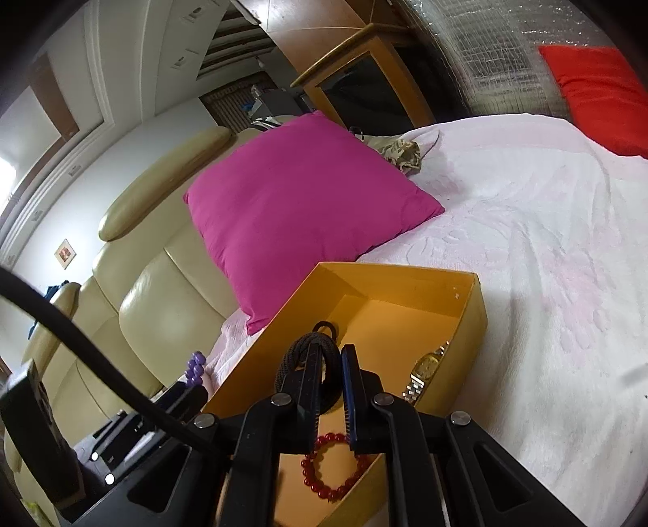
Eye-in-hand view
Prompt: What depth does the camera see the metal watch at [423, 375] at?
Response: 7.1 in.

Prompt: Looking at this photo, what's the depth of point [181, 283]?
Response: 18.1 in.

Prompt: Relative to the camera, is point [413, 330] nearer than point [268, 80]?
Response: Yes.

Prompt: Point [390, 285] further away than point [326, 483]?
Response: Yes.

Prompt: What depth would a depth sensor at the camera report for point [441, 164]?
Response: 16.6 in.

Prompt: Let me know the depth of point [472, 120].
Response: 16.6 in.

